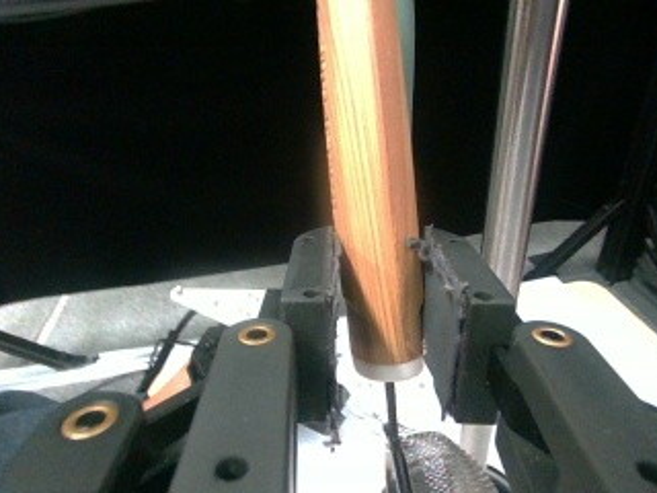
What's the distance from my viewpoint to the handle located at [372, 175]? Tell me briefly.
Answer: Estimated at 0.3ft.
what is distance of the spot at [557, 276] to the camera
Tell me briefly.
Answer: Roughly 5.0ft from the viewpoint.
How far is it from the spot at [313, 140] over to the handle located at [372, 175]? Tell me briefly.
Answer: They're about 3.8ft apart.
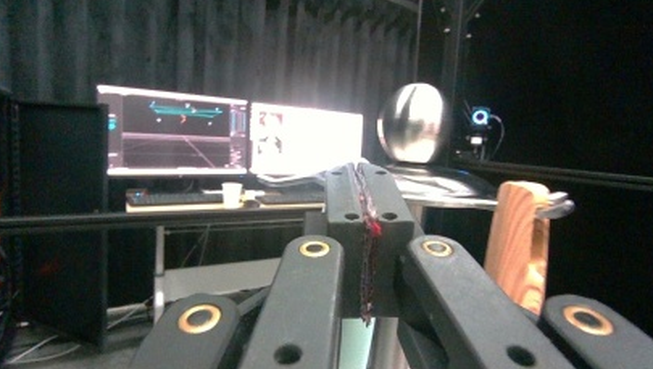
What's the distance from my viewpoint to the spot at [515, 89]? Tell me briefly.
Answer: Estimated at 4.3ft.
what is distance of the spot at [92, 41] to the camera
Tell me briefly.
Answer: Roughly 5.3ft from the viewpoint.
How far is it from the spot at [49, 16] over to the spot at [92, 41]? Tell me briefly.
Answer: They're about 0.6ft apart.
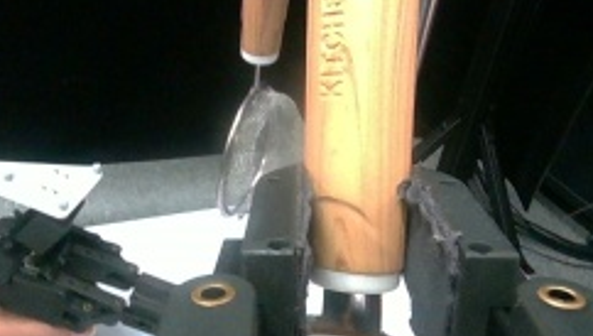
What's the distance from my viewpoint to the spot at [126, 79]? Tell me briefly.
Answer: Estimated at 4.2ft.
what is distance of the spot at [324, 231] to the camera
Tell me briefly.
Answer: Roughly 0.3ft from the viewpoint.
How far is it from the spot at [278, 204] over to the spot at [476, 275]? Tell me briefly.
Answer: They're about 0.1ft apart.
